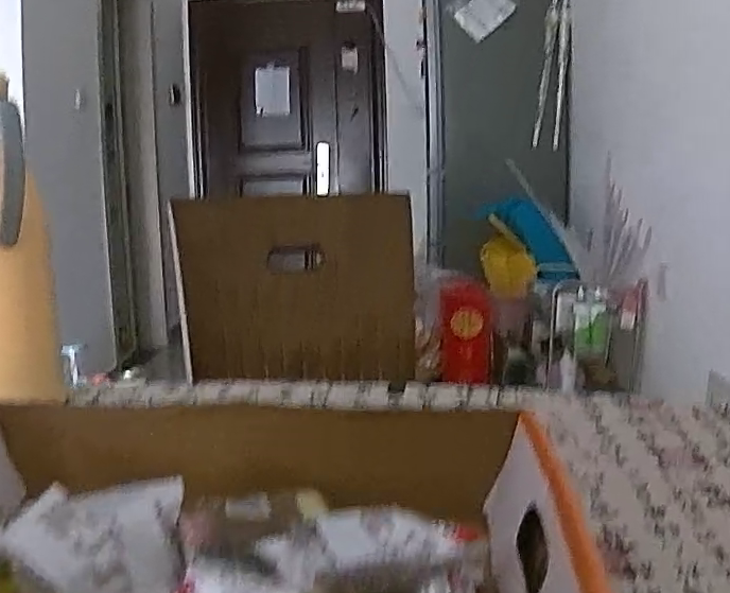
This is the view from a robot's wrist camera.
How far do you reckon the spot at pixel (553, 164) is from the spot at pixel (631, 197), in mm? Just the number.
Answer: 902
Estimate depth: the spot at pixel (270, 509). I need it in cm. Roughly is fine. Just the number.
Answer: 38
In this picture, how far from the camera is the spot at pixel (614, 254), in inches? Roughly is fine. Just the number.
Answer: 93
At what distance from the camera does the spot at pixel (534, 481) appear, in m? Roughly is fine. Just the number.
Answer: 0.36
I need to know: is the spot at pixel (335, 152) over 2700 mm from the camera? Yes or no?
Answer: Yes.
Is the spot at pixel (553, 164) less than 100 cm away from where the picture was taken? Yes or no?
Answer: No.
